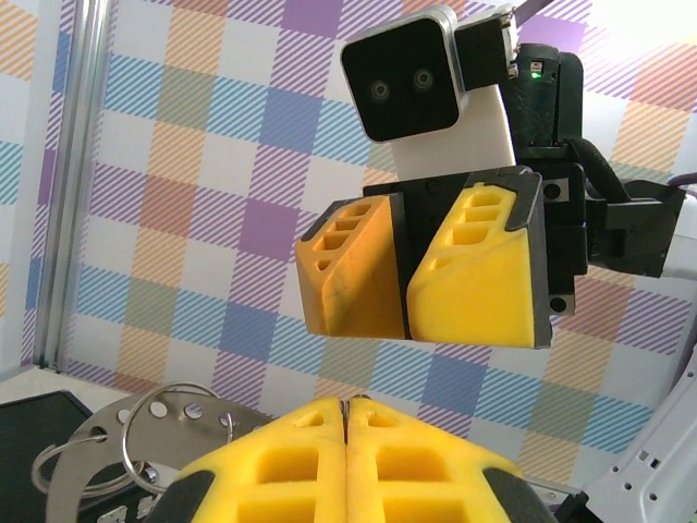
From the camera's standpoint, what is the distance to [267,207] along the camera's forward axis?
2.275 ft

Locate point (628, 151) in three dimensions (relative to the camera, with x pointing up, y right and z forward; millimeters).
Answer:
(165, 426, 629)

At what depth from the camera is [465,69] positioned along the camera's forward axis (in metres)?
0.161

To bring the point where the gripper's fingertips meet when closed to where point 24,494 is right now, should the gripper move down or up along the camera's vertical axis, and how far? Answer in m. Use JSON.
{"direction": "down", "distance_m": 0.163}

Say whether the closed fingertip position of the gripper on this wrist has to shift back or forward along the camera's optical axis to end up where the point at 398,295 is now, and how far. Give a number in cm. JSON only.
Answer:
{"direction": "forward", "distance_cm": 7.5}

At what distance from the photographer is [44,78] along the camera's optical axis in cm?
62.6

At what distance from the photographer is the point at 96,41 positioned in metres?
0.661

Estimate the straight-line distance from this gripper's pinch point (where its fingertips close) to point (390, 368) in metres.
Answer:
0.629

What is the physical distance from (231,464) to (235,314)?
67.8 cm

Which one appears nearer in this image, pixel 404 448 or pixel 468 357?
pixel 404 448

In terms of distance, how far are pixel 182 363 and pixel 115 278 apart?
7.33 inches

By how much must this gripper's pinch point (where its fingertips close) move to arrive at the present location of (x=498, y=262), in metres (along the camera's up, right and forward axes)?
(0.035, 0.039, 0.015)

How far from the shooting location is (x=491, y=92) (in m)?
0.165

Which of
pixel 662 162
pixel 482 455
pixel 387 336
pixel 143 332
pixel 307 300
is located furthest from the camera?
pixel 143 332

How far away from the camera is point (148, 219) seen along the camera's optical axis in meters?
0.716

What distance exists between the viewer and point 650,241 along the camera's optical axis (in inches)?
9.50

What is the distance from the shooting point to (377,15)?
0.636 metres

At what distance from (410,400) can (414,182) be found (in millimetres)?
590

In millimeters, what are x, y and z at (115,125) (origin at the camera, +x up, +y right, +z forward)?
(226, -374, 700)

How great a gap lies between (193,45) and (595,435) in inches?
35.10

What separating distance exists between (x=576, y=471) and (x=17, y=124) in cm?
99.9

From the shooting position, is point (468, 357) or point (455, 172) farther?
point (468, 357)

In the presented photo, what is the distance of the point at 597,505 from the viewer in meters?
0.371

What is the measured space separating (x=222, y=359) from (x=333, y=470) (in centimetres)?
71.2

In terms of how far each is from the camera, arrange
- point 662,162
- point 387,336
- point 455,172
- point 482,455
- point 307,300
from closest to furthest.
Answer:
point 482,455 < point 307,300 < point 387,336 < point 455,172 < point 662,162

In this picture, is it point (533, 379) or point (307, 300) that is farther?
point (533, 379)

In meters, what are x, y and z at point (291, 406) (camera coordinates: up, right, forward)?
(-0.245, -0.087, 0.728)
